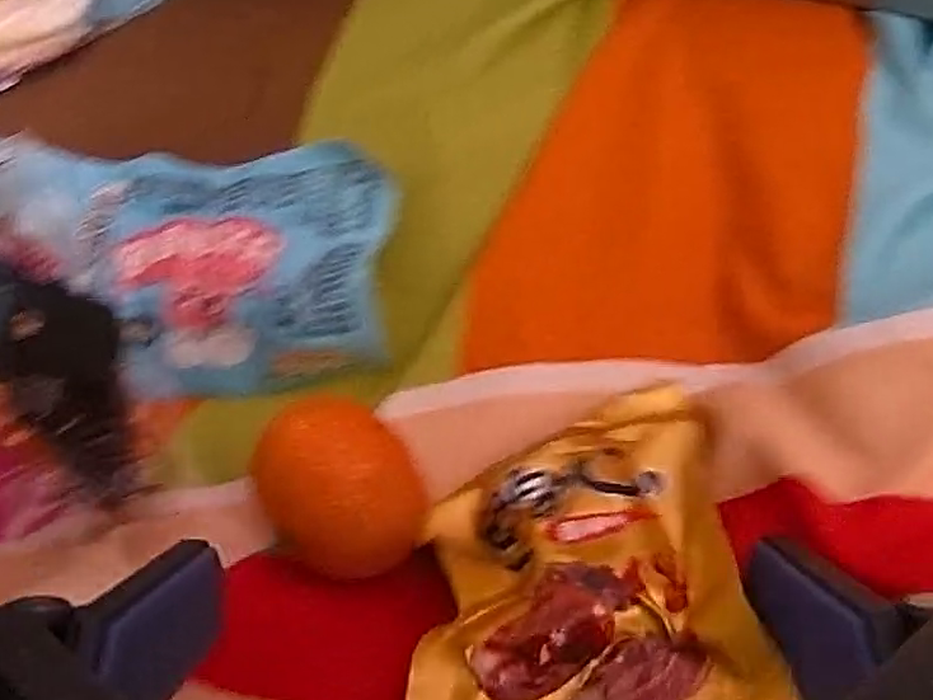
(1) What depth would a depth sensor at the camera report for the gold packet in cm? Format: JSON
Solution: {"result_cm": 14.2}
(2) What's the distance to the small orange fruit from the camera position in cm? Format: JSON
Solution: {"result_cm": 16.5}
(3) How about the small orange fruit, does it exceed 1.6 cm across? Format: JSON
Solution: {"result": true}
